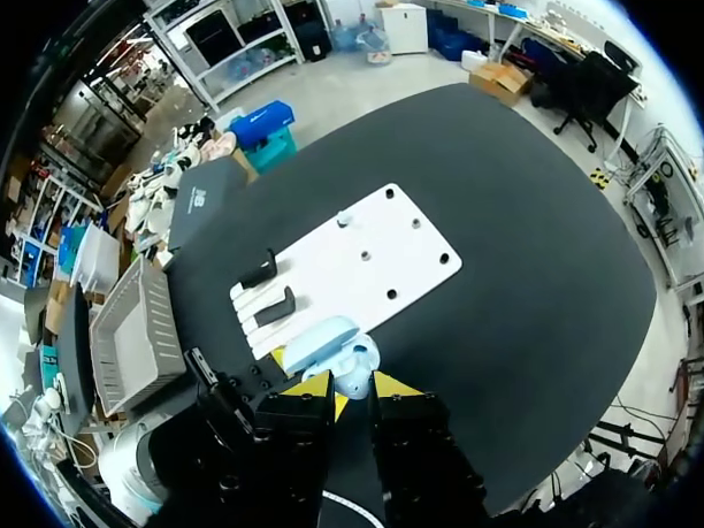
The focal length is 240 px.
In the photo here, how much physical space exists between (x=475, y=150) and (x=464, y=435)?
435 millimetres

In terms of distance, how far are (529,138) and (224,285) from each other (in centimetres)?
62.9

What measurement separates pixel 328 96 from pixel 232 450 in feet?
7.437

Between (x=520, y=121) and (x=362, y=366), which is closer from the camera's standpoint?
(x=362, y=366)

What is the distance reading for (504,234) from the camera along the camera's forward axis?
11.52 inches

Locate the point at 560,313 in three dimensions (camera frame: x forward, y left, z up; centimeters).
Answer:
(24.0, -29.1, -6.2)

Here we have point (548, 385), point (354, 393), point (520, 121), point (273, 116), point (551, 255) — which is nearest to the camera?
point (354, 393)

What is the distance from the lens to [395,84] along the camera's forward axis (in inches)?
64.38

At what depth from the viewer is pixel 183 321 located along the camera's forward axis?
355 millimetres

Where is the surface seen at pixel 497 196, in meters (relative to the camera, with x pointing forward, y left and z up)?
(0.313, -0.220, 0.107)

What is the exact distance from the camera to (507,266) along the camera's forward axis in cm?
27.8

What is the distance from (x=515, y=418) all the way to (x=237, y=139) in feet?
4.799

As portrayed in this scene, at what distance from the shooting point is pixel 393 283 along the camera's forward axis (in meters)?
0.295

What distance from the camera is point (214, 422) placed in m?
0.126

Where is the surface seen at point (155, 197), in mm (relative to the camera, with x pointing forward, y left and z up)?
(731, 803, 292)

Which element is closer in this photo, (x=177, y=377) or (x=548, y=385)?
(x=548, y=385)

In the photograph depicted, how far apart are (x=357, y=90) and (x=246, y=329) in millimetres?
2106

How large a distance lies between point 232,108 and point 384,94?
1.700 meters

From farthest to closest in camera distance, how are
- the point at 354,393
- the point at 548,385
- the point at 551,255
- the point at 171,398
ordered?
the point at 171,398
the point at 551,255
the point at 548,385
the point at 354,393

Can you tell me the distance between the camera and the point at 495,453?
0.650 feet

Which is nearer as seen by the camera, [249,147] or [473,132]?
[473,132]

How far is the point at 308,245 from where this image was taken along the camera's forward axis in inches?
13.23

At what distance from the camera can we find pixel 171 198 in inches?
28.00
